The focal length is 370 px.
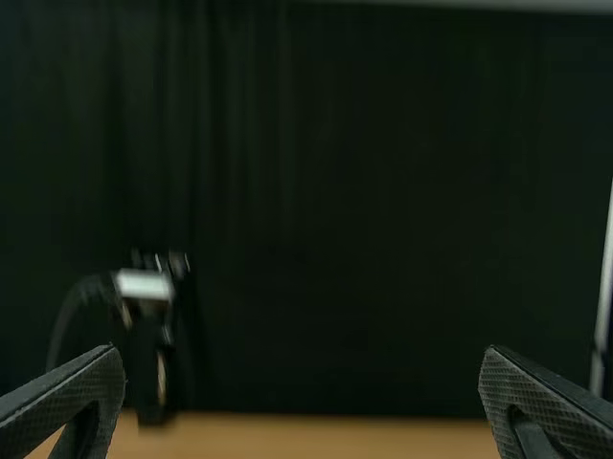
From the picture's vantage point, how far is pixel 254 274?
787 millimetres

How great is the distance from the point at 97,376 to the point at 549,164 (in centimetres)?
86.4

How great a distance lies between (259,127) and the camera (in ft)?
2.443

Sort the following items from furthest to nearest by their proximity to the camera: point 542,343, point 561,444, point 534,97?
point 542,343 → point 534,97 → point 561,444

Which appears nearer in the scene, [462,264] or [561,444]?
[561,444]

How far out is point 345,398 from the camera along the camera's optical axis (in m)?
0.802

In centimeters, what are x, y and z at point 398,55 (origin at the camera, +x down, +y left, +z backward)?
(-34.0, -19.1, -71.6)

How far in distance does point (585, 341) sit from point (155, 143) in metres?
0.985

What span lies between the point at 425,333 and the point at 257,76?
63.2cm

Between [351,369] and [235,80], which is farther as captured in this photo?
[351,369]

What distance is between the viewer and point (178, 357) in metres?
0.801

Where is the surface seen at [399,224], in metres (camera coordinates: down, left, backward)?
(-0.014, -0.204, -0.766)

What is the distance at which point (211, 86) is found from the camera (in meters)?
0.734

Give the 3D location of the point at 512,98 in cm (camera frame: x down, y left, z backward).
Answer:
(-26.1, -41.5, -72.0)

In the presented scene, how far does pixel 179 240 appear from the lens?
77.9 cm

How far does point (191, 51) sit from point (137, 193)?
11.99 inches

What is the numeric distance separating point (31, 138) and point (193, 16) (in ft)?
1.344

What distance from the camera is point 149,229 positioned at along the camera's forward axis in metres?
0.774

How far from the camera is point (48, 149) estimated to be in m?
0.748

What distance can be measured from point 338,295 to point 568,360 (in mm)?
508

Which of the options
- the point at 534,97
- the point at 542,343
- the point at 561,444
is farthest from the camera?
the point at 542,343

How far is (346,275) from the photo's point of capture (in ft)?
2.570

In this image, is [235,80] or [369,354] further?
[369,354]
